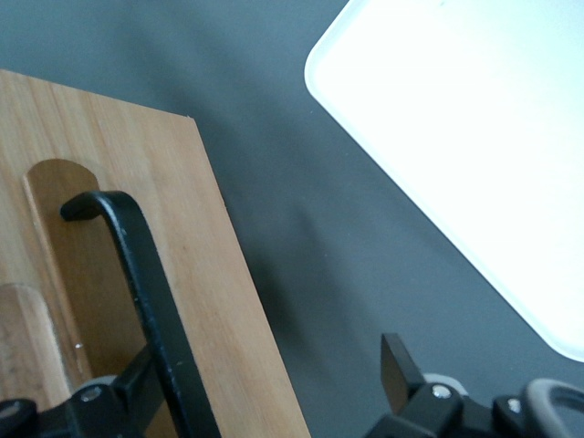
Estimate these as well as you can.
Question: Quick one: depth of the surface at column 428, row 140?
Answer: 0.325 m

Question: What's the camera's distance to the surface at column 398, row 210?
Answer: 0.350 m

Question: Estimate the distance from the camera to the surface at column 370, row 286.
Answer: 0.370 m

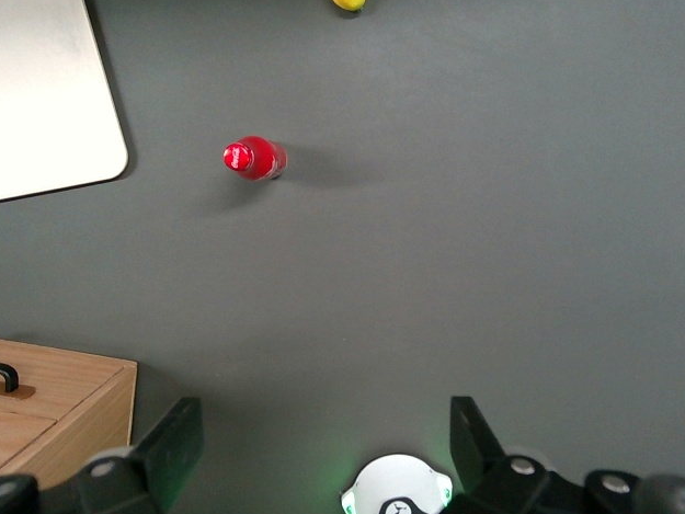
Question: Quick one: depth of the surface at column 250, row 278?
Answer: 0.644 m

Question: What's the camera's distance to the surface at column 330, row 367?
Answer: 0.674 m

Question: Estimate the distance from the camera to the surface at column 163, row 426.
Answer: 0.123 m

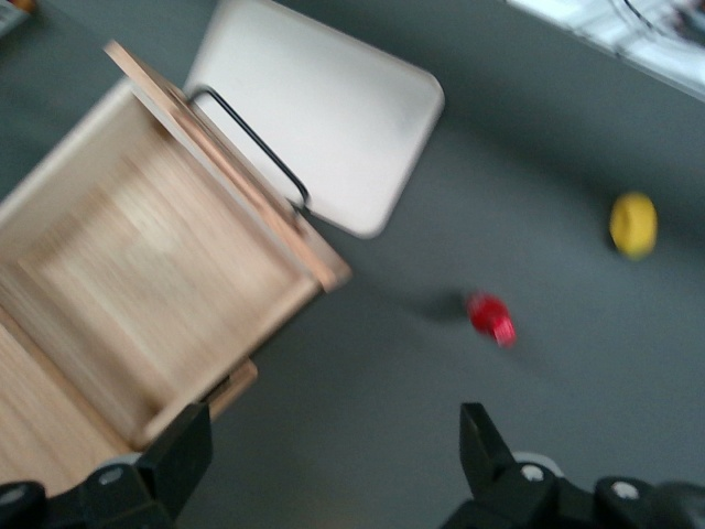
Question: Quick one: depth of the surface at column 19, row 399?
Answer: 0.399 m

Question: What's the camera's distance to the surface at column 193, row 439?
Answer: 0.128 m

Question: Estimate the distance from the camera to the surface at column 47, row 195.
Answer: 0.416 m

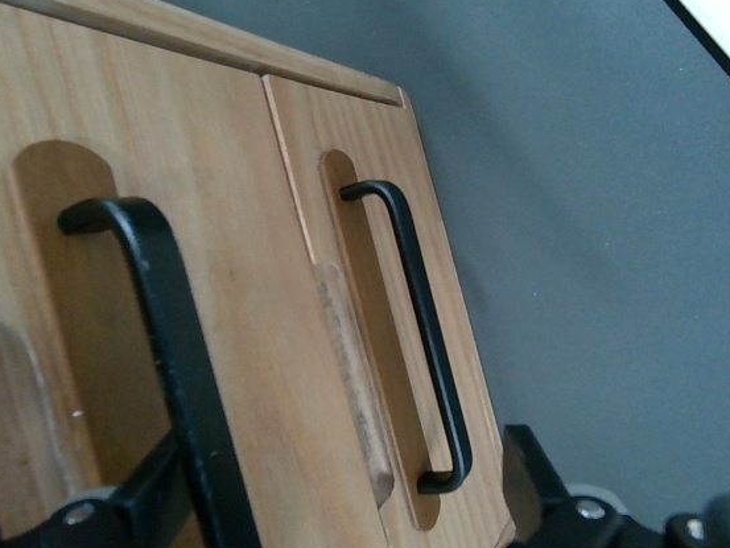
Question: Quick one: depth of the surface at column 394, row 309?
Answer: 0.285 m

Question: What's the camera's distance to the surface at column 655, row 256?
Answer: 0.314 m

Question: Estimate the distance from the camera to the surface at column 650, row 128.
Answer: 0.302 m

